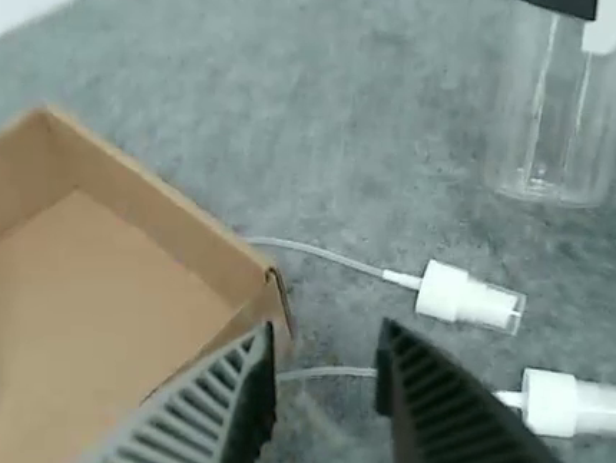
Query: How much distance separates the camera from the point at (198, 414)?
Result: 9.9 cm.
Query: Tell me the distance between the point at (464, 399) and the point at (198, 414).
Result: 4.1 cm.
Query: what is distance of the point at (380, 227) to the camera
Result: 33.0 cm.
Query: Next: depth of the point at (367, 221) minus depth of the point at (164, 412).
Result: 23.4 cm.
Query: Depth-wise, how much farther is the point at (56, 42) than the point at (464, 399)?
Result: 33.5 cm.
Query: The point at (165, 403) is how far from the camera?
Result: 10.1 cm.
